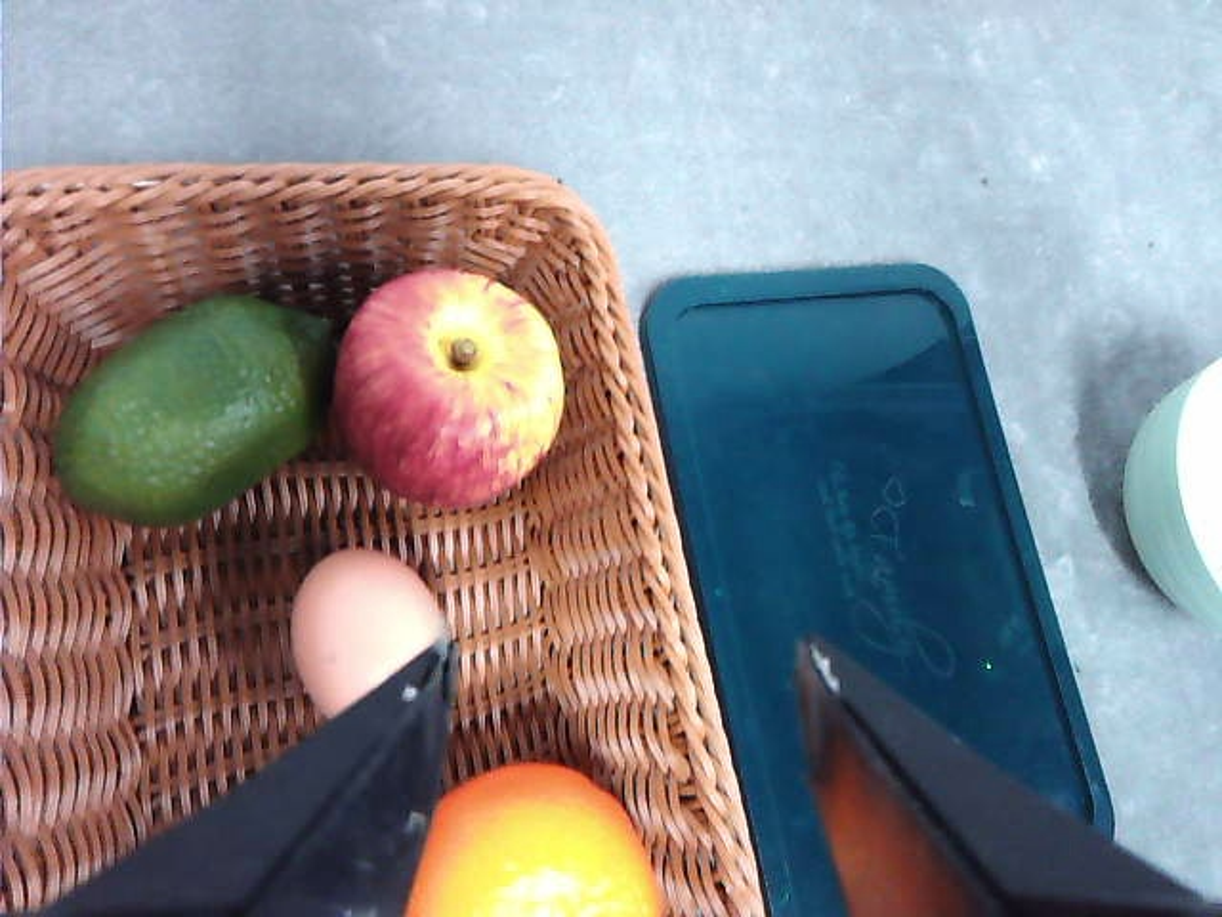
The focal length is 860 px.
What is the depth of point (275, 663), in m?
0.28
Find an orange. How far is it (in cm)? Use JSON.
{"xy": [527, 841], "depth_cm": 23.8}
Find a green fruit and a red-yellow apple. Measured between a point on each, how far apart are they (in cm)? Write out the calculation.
Green fruit: at (214, 396), depth ~ 24.3 cm
Red-yellow apple: at (447, 373), depth ~ 25.2 cm
Offset in the image plane ~ 6.3 cm
Depth offset = 25.2 - 24.3 = 0.9 cm
Total distance = sqrt(offset in the image plane**2 + depth offset**2) = sqrt(6.3**2 + 0.9**2) = 6.4 cm
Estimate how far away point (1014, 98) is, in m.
0.47
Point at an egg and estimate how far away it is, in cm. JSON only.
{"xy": [367, 616], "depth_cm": 25.5}
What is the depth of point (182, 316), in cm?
25.1
